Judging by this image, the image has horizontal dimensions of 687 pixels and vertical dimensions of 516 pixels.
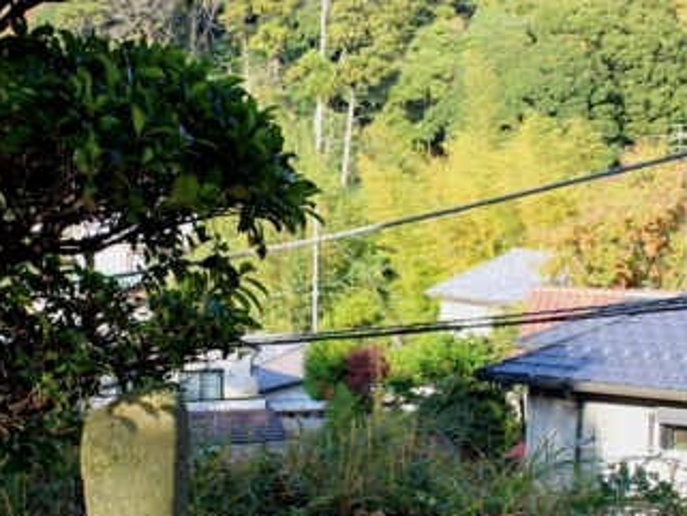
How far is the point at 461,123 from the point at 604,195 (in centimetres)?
1103

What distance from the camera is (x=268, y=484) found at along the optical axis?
5.66m

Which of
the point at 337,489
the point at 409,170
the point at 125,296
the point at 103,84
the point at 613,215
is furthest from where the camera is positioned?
the point at 409,170

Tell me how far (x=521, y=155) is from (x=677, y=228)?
6884 millimetres

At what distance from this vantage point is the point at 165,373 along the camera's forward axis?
12.4 ft

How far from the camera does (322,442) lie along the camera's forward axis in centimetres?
613

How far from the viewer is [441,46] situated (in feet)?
147

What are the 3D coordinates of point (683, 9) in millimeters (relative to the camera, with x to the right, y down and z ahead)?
(11436, -8411, 41591)

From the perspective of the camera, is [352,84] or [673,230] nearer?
[673,230]

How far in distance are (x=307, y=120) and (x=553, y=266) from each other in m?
18.0

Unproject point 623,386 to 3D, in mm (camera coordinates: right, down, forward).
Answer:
(3388, 1584, 14600)

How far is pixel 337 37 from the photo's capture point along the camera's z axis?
4526 cm

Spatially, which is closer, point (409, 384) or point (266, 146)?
point (266, 146)

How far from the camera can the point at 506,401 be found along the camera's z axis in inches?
759

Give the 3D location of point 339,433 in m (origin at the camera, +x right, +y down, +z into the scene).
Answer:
(-0.03, 0.93, 6.13)

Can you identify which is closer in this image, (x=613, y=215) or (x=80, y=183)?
(x=80, y=183)

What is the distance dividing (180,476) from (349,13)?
1680 inches

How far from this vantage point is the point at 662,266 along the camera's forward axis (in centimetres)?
2964

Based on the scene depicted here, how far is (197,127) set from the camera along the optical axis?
3.28 m

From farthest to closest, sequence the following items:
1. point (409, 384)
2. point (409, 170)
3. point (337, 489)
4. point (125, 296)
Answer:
point (409, 170) → point (409, 384) → point (337, 489) → point (125, 296)

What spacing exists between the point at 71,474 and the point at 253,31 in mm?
42965

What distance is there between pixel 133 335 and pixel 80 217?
569 millimetres

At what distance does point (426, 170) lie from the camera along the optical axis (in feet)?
130
